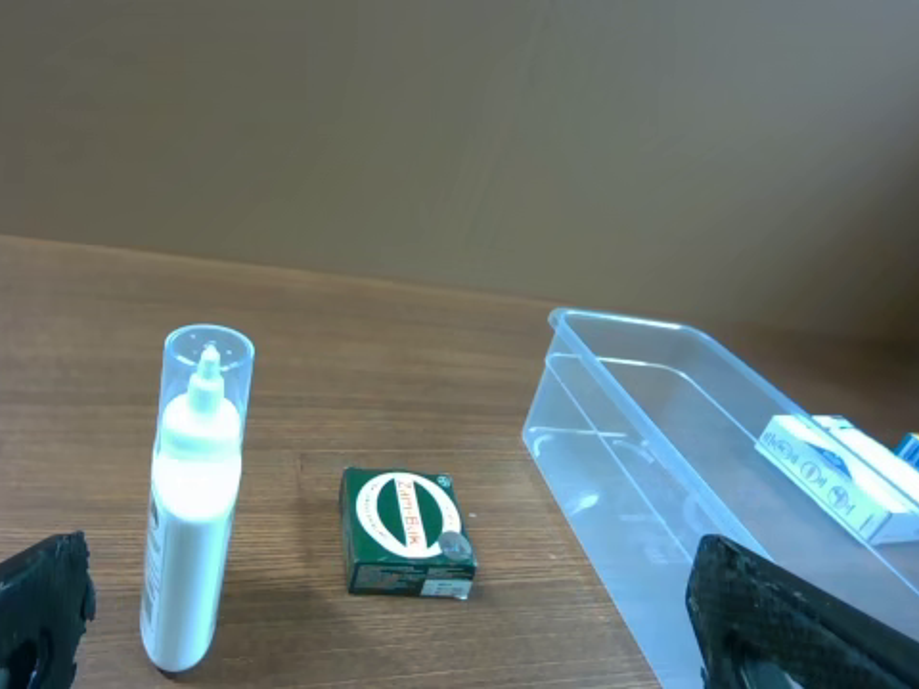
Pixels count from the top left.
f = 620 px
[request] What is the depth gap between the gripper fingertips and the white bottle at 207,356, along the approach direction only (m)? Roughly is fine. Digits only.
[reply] 0.11
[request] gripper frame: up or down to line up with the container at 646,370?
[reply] down
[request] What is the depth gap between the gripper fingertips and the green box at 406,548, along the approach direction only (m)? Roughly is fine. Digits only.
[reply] 0.16
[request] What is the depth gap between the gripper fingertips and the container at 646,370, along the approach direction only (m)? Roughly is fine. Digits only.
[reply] 0.33
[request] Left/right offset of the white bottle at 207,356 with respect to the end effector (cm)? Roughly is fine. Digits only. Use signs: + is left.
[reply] +6
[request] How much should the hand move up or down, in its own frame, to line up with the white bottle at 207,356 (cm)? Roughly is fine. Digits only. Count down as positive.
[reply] +2
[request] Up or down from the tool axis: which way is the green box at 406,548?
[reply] down
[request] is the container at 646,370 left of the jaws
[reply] Nope
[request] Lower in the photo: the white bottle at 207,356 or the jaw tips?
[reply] The jaw tips
